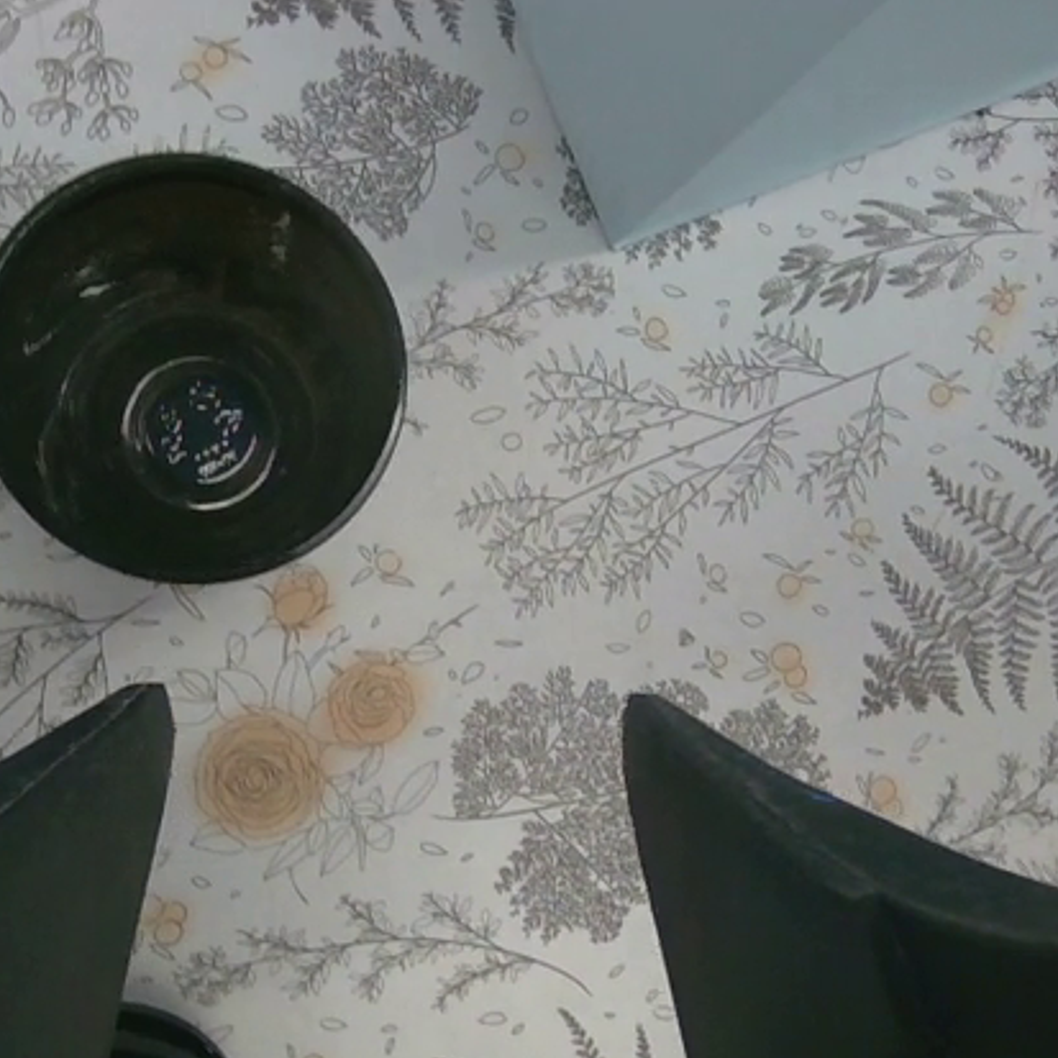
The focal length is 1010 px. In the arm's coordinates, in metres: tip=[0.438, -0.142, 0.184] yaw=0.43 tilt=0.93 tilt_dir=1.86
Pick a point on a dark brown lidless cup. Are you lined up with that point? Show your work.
Dark brown lidless cup: at (111, 372)
Where the gripper would land if it went straight down: (297, 671)
Error right in the image: about -0.050 m
Error up in the image: about 0.071 m
Image right, in the arm's axes = (cos(yaw), sin(yaw)) = (cos(0.43), sin(0.43)) = (0.909, 0.417)
Image up, in the arm's axes = (-sin(yaw), cos(yaw)) = (-0.417, 0.909)
Move = error right * image right + error up * image up = -0.050 * (0.909, 0.417) + 0.071 * (-0.417, 0.909) = (-0.075, 0.044) m
Target = tip + move = (0.438, -0.142) + (-0.075, 0.044) = (0.363, -0.098) m
Distance to move = sqrt((-0.075)^2 + 0.044^2) = 0.087 m
Lined up (within 0.02 m)? 0.087 >= 0.02, so no
